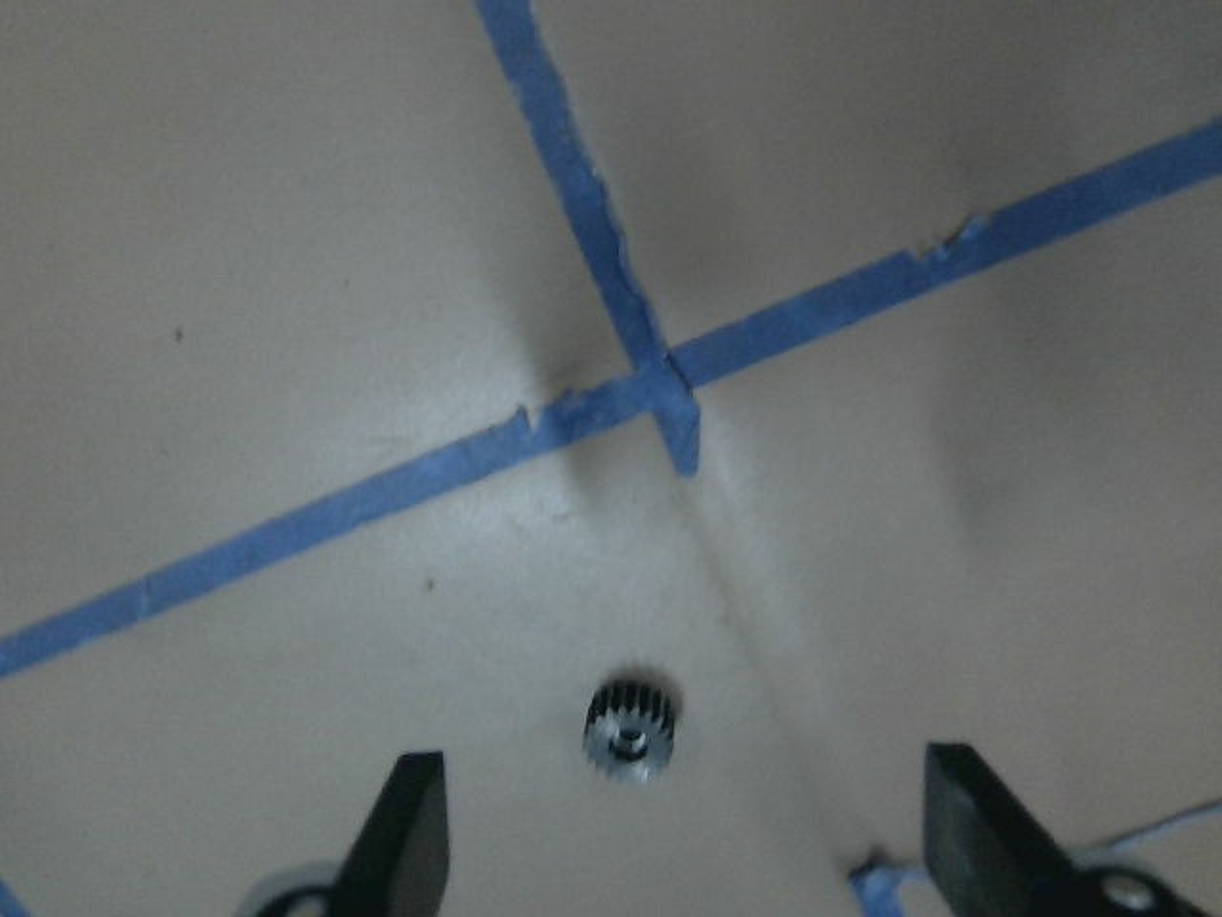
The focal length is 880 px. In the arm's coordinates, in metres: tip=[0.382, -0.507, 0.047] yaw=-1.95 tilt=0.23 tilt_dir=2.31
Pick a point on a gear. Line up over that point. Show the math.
Gear: at (631, 721)
Spot straight below the gripper: (687, 645)
Offset right in the image ≈ -0.014 m
Offset up in the image ≈ -0.016 m
Image right, in the arm's axes = (cos(yaw), sin(yaw)) = (cos(-1.95), sin(-1.95)) = (-0.370, -0.929)
Image up, in the arm's axes = (-sin(yaw), cos(yaw)) = (0.929, -0.370)
Move = offset right × image right + offset up × image up = -0.014 × (-0.370, -0.929) + (-0.016) × (0.929, -0.370) = (-0.010, 0.019) m
Goal = tip + move = (0.382, -0.507) + (-0.010, 0.019) = (0.372, -0.488) m
Distance to move = √((-0.010)² + 0.019²) = 0.021 m
Lined up before moving (within 0.02 m)? 0.021 ≥ 0.02, so no
